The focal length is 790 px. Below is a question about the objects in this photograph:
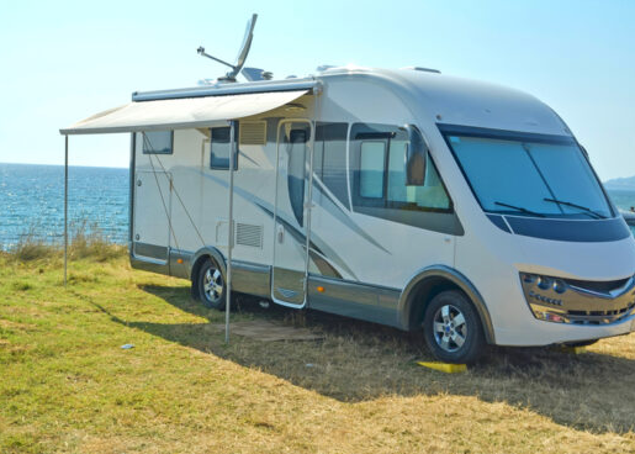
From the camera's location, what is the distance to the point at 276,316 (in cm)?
1024

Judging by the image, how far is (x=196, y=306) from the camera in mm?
10701

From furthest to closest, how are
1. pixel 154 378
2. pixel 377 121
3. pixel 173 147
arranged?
1. pixel 173 147
2. pixel 377 121
3. pixel 154 378

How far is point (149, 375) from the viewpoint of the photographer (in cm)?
704

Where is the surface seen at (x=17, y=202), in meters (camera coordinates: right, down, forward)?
(-21.42, -1.72, 56.26)

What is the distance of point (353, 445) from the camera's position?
17.9 ft

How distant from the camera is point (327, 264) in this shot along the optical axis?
28.6 feet

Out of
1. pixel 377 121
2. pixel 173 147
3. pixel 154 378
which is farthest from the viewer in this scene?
pixel 173 147

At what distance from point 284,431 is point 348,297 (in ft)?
9.63

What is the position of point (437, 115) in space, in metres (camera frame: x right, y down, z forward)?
(1.17, -1.10, 7.78)

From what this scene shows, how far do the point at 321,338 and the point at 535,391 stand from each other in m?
2.73

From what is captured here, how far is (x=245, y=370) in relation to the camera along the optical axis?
734 centimetres

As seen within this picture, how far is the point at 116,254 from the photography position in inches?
611

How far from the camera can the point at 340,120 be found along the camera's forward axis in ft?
28.1

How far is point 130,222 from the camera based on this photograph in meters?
12.1

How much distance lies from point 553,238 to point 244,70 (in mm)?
5248

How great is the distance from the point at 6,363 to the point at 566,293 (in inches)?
200

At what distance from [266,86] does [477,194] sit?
313cm

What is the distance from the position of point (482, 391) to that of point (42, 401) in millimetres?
3610

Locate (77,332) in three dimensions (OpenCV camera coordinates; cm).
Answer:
(-263, 115, 864)

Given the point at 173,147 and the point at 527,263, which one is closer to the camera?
the point at 527,263

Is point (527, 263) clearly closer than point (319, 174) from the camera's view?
Yes
